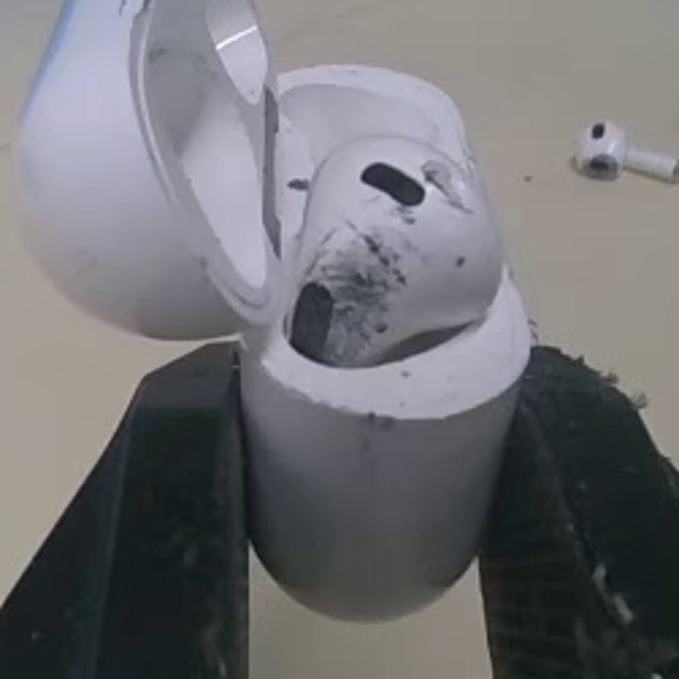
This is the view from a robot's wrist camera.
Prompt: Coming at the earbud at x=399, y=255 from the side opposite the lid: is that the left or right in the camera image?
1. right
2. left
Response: 1

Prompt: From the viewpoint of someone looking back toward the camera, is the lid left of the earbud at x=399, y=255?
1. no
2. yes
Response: 1

